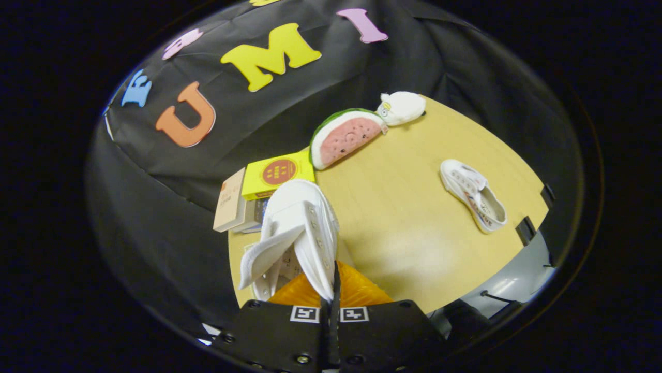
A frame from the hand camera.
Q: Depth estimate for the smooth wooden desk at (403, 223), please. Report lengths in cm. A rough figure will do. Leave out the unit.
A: 37
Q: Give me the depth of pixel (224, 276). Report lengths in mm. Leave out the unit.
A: 685
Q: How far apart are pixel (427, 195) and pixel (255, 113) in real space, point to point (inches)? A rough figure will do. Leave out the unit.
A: 29
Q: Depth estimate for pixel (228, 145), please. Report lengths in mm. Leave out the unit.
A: 650
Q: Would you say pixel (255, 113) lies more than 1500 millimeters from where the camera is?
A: No
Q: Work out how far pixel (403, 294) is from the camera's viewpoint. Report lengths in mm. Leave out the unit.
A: 268
